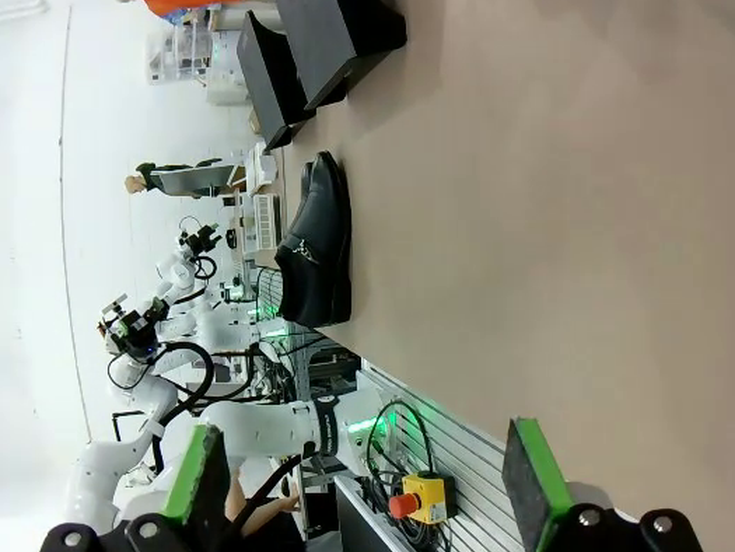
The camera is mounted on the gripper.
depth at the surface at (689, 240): 0.22 meters.
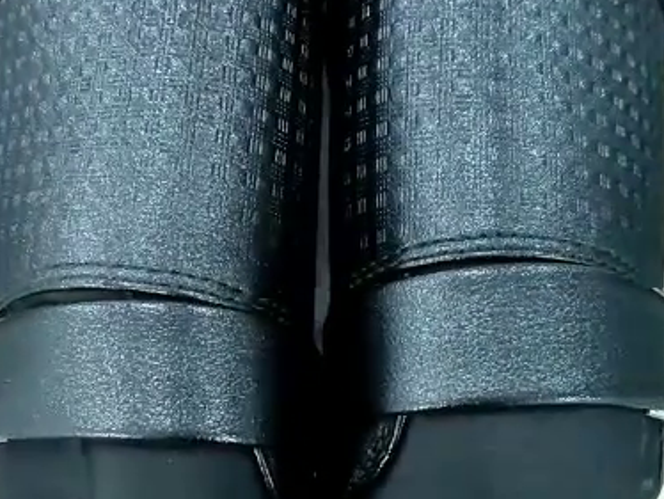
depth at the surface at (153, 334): 0.09 meters.
